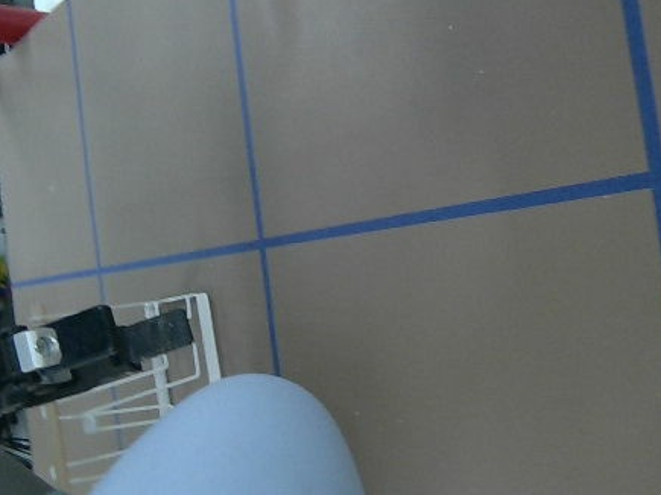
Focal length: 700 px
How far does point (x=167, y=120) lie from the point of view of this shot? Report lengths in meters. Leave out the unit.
0.831
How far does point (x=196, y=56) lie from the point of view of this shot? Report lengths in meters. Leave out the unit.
0.773
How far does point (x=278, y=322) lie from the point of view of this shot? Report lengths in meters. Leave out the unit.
0.701
